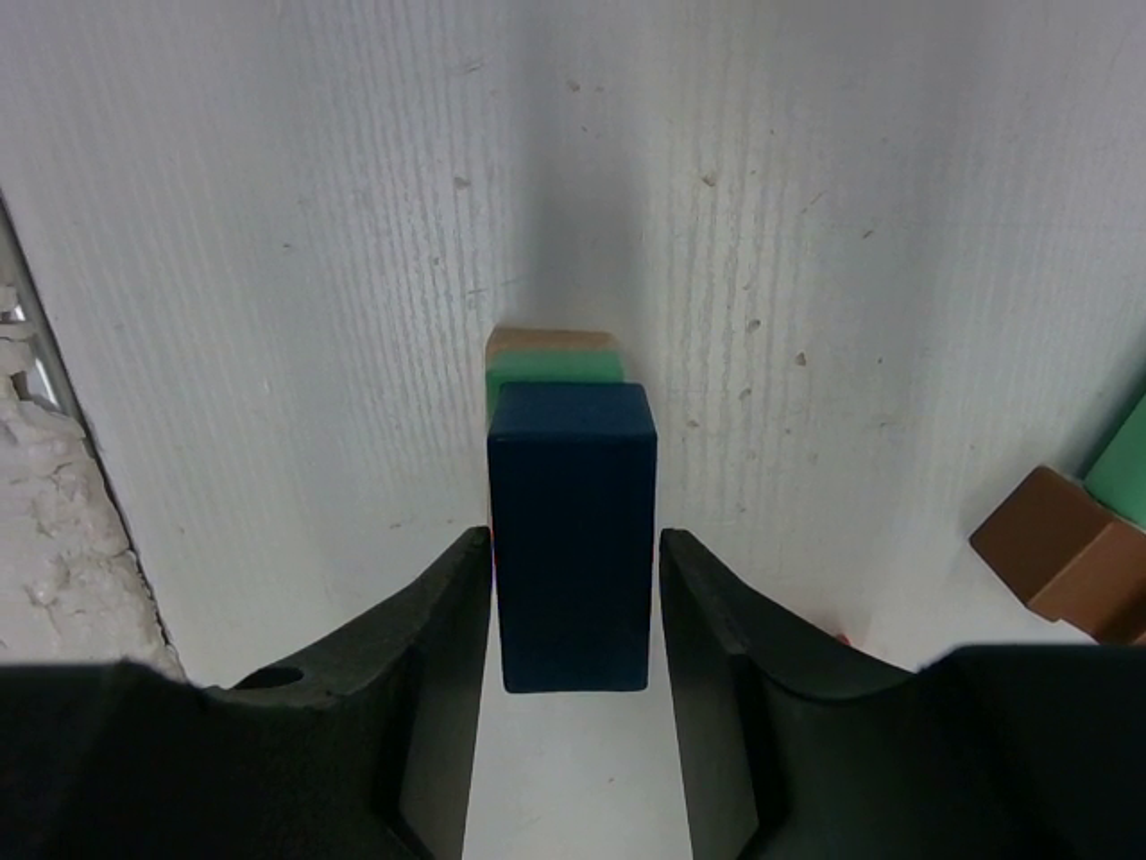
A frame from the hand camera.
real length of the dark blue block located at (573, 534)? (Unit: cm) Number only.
6.4
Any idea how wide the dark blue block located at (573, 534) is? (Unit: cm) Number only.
3.0
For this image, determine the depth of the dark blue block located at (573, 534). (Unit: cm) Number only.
13.4
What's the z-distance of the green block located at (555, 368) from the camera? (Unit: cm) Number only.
15.4
